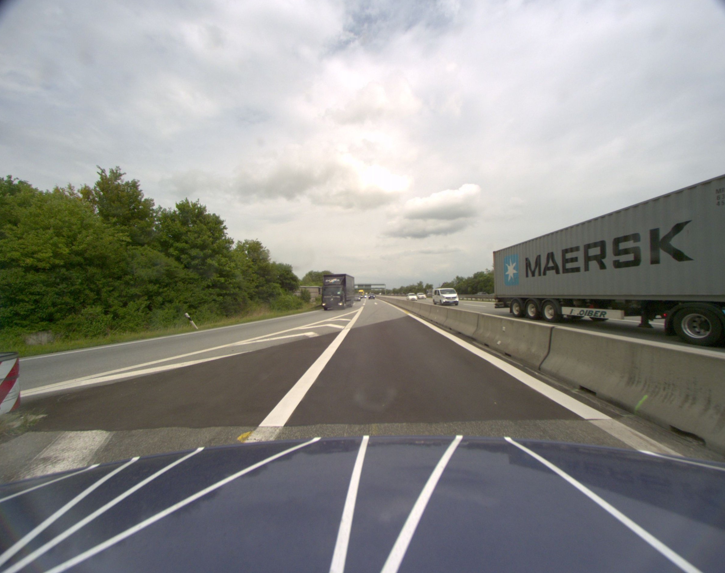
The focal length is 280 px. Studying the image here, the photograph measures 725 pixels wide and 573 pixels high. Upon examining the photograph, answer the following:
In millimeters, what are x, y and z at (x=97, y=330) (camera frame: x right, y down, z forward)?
(-12790, 2156, 13431)

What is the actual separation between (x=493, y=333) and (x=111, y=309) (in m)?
18.8

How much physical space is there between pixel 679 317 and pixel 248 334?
1478 centimetres

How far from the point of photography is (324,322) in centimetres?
1689

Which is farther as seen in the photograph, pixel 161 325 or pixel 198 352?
pixel 161 325

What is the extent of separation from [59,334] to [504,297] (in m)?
22.8

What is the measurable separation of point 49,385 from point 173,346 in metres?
4.48

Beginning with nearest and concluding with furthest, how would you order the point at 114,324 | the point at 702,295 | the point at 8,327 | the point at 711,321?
the point at 711,321 < the point at 702,295 < the point at 8,327 < the point at 114,324

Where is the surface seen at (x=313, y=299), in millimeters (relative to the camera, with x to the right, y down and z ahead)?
(-7734, 2106, 43486)

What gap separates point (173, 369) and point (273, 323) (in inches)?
423

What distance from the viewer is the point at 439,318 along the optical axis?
1303cm

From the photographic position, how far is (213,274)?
21.9 m

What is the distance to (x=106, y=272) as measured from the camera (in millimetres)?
14784

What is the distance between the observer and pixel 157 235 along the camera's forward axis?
2310 centimetres

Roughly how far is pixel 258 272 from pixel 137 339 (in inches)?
708

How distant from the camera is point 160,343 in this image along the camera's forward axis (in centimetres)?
1155

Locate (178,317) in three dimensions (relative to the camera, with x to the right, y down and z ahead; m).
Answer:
(-12.25, 2.11, 18.48)

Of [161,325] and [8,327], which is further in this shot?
[161,325]

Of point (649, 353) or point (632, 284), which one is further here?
point (632, 284)

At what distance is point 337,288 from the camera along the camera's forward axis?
29770 mm

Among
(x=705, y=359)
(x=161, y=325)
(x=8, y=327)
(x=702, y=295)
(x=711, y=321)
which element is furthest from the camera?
(x=161, y=325)

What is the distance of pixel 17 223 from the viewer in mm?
13761

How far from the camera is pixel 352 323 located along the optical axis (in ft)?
51.3
